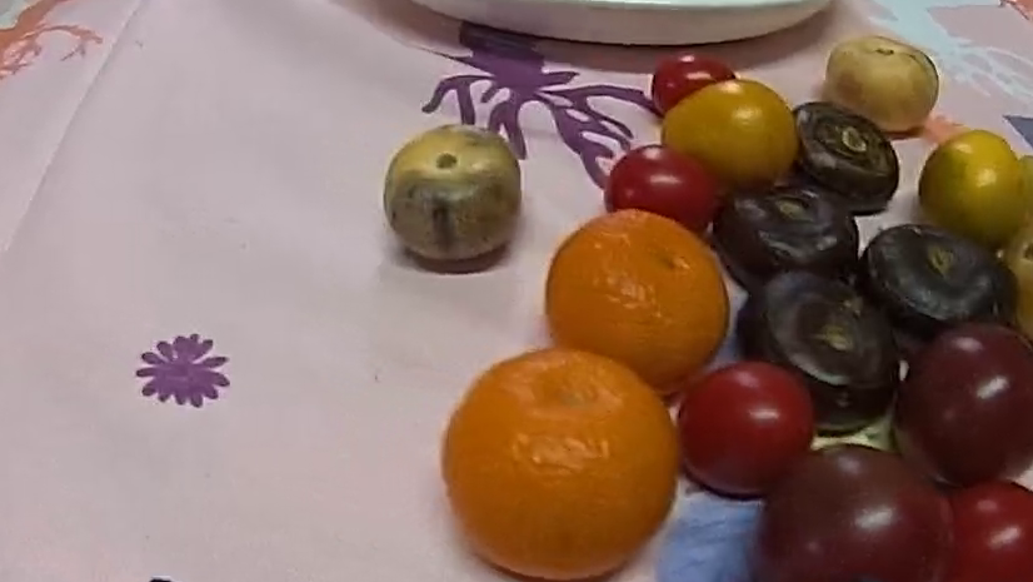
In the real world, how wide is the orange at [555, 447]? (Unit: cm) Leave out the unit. 4
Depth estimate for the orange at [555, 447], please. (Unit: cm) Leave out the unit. 13
